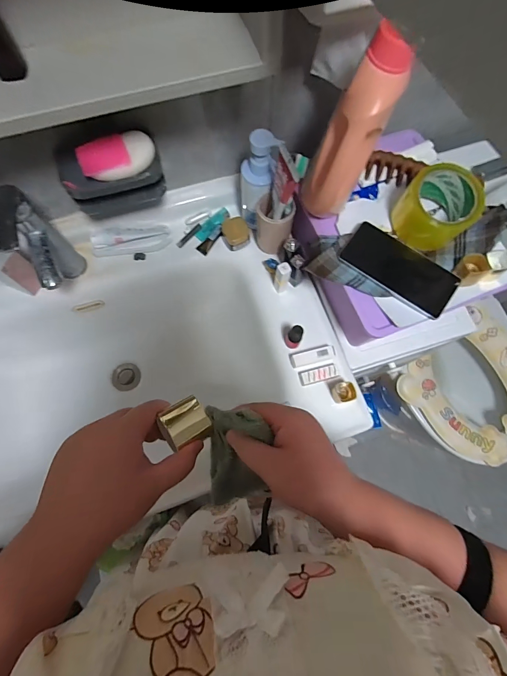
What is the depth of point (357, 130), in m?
0.378
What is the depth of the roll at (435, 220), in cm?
47.6
